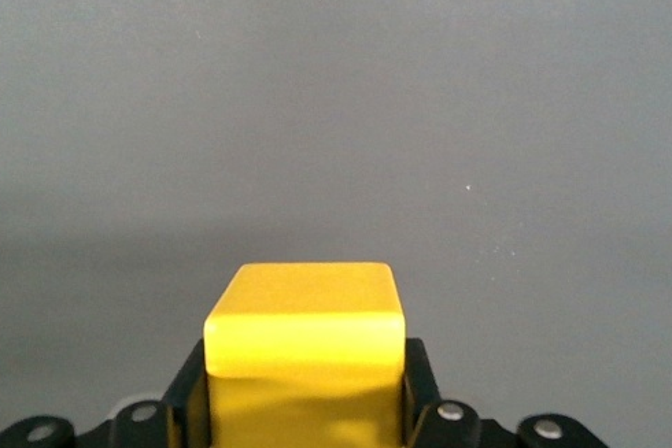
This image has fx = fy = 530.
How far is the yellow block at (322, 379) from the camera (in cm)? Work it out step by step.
Actual span: about 4.7 cm
Edge pixels: (209, 379), (401, 379)
Span in the image = 401 - 209 = 192 px
Depth = focal length * actual span / span in the image = 530 * 4.7 / 192 = 13.0 cm
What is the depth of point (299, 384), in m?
0.13
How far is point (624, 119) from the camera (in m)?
0.51
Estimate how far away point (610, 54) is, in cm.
50.0
